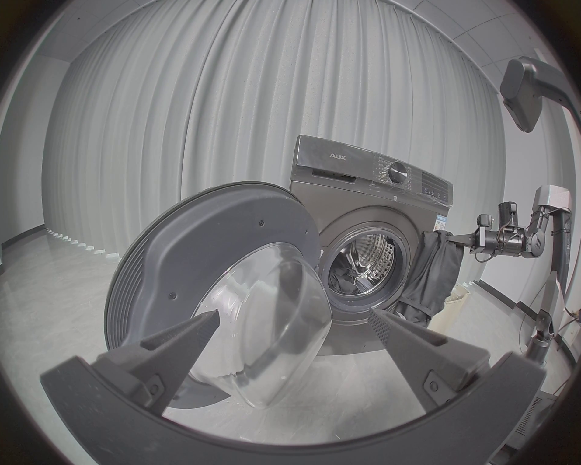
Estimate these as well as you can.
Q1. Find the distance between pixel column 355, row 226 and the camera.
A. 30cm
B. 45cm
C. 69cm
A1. B

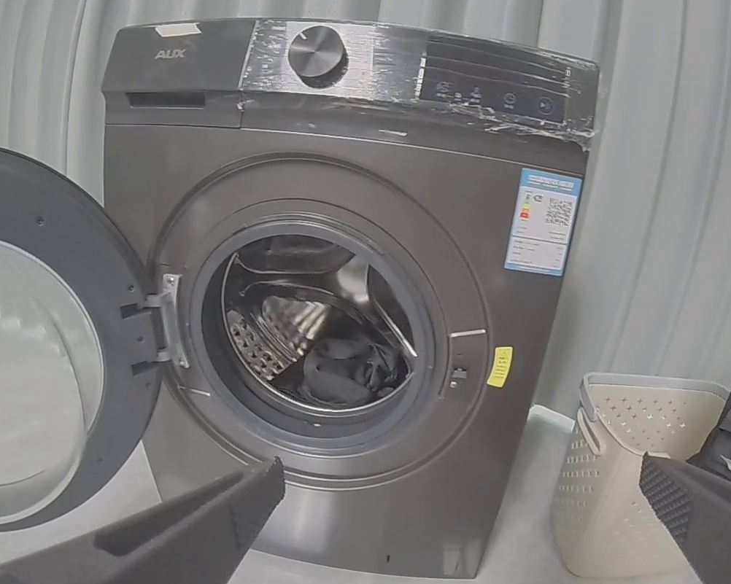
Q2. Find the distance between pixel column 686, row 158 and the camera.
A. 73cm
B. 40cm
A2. A

